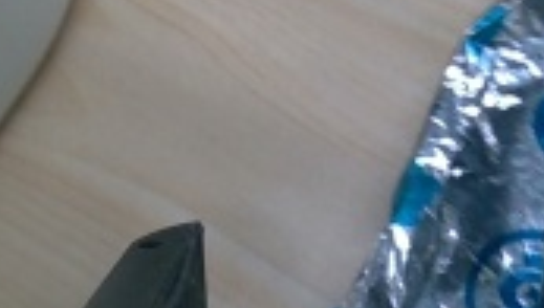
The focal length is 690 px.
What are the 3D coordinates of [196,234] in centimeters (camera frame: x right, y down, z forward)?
(-1.0, 1.1, 9.5)

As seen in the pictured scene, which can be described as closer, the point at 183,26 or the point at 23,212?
the point at 23,212

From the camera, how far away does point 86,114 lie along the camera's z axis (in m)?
0.150

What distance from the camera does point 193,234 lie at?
0.094m

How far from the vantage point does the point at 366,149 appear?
0.136 metres

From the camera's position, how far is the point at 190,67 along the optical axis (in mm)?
153

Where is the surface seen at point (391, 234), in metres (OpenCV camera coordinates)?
(0.020, 0.014, 0.115)

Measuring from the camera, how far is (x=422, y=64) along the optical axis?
0.477ft

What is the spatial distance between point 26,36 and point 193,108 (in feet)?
0.122

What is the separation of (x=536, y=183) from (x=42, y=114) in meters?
0.103

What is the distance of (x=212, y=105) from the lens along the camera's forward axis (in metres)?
0.147

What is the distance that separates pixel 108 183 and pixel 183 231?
49 mm

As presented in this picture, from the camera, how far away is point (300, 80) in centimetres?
14.8

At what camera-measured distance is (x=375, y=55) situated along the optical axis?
0.148 meters

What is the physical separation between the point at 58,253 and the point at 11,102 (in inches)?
1.45

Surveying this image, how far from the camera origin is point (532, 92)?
0.381 ft

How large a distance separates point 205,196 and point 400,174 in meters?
0.038

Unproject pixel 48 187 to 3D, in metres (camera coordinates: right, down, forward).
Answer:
(-0.045, 0.007, 0.142)

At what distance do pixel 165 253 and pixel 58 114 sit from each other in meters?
0.072
